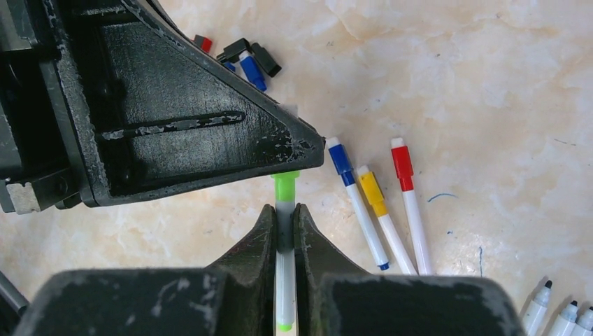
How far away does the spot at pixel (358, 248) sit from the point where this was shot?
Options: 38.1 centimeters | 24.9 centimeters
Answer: 24.9 centimeters
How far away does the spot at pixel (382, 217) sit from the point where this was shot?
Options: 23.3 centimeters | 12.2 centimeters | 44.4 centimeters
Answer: 23.3 centimeters
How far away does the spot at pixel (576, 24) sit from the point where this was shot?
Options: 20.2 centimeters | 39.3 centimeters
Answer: 20.2 centimeters
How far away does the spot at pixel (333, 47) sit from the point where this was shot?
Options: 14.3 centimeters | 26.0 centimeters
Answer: 26.0 centimeters
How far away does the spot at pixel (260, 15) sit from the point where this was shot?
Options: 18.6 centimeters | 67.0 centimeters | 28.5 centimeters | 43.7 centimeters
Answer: 28.5 centimeters
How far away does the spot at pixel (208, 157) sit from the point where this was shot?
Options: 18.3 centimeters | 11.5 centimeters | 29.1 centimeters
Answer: 11.5 centimeters
